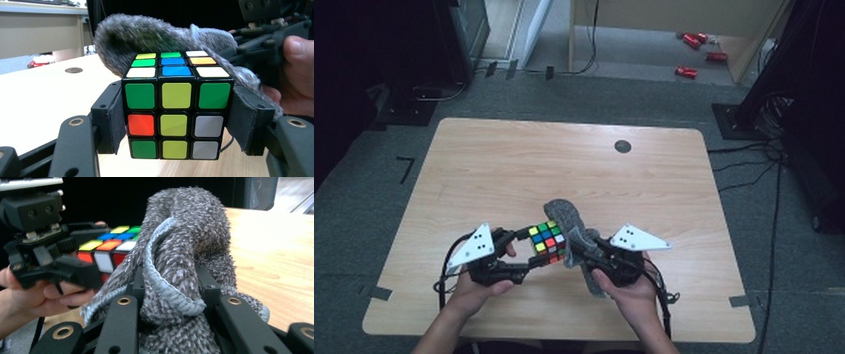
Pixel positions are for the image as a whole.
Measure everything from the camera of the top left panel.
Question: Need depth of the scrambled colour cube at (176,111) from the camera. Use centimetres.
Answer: about 8.2 centimetres

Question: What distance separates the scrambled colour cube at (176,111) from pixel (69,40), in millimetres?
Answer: about 1934 millimetres

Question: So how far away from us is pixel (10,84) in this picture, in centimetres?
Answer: about 35.2 centimetres

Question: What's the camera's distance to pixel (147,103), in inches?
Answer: about 3.2 inches

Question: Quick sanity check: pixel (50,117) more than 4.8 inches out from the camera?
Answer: yes

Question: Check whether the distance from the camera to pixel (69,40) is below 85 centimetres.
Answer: no

